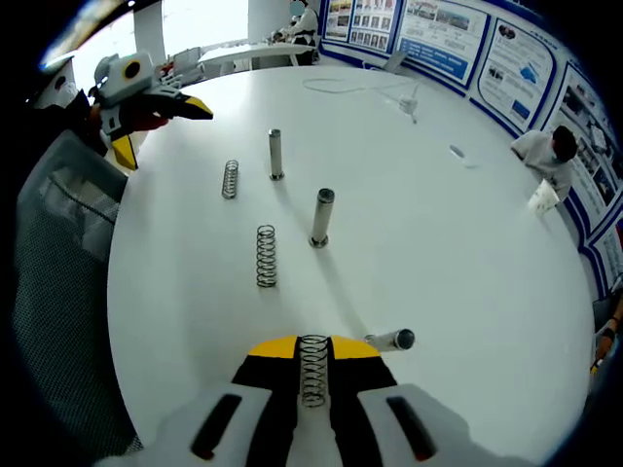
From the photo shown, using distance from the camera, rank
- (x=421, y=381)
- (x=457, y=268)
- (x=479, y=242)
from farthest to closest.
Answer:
(x=479, y=242)
(x=457, y=268)
(x=421, y=381)

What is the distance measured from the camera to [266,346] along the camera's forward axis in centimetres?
9.2

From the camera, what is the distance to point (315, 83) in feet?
1.470

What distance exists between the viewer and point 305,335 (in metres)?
0.137

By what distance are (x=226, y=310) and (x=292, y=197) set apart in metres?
0.125

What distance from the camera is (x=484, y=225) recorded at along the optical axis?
0.714ft

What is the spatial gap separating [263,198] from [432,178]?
234 millimetres

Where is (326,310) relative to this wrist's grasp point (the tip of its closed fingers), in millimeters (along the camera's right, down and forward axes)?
(4, -8, 23)

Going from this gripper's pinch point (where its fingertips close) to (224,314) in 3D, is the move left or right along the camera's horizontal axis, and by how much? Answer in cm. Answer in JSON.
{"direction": "left", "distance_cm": 7.4}

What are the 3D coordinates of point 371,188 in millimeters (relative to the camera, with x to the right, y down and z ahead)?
(64, -60, 223)

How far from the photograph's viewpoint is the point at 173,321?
0.129 m

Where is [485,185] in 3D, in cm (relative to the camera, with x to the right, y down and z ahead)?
(31.9, -10.3, 27.5)

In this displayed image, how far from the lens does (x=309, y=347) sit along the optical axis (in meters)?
0.128

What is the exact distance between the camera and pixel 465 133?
0.411m

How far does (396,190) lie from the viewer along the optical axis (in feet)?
0.746

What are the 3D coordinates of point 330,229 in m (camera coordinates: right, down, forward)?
(0.014, -0.010, 0.188)

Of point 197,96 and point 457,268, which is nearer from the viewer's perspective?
point 457,268

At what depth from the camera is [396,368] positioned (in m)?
0.126

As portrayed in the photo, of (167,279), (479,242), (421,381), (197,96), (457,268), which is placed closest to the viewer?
(421,381)

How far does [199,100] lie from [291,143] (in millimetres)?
147

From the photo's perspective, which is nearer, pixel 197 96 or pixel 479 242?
pixel 479 242

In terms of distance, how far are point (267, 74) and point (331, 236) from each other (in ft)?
2.159

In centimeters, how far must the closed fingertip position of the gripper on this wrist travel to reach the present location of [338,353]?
4.2

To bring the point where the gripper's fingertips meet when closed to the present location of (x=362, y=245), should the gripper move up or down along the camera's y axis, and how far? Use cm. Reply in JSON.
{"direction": "up", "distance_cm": 5.7}

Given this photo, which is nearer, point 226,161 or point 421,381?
point 421,381

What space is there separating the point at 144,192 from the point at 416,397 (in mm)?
325

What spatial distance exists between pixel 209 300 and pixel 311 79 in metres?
0.630
